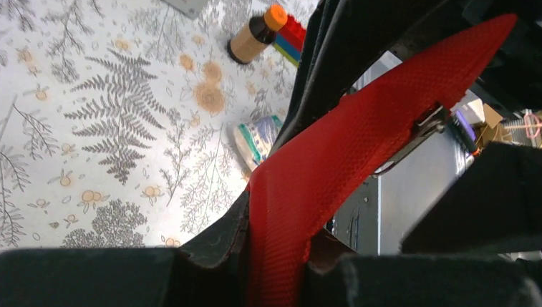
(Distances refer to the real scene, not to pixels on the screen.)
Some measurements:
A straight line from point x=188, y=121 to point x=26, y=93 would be 165 mm long.
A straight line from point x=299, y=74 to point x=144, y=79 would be 288 mm long.
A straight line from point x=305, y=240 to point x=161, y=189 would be 298 mm long.
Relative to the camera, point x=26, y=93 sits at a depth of 294 mm.
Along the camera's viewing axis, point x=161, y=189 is 349 mm out.
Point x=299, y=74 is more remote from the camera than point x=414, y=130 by 66 mm.
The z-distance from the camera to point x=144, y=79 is 373 mm.
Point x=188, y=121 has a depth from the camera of 394 mm.
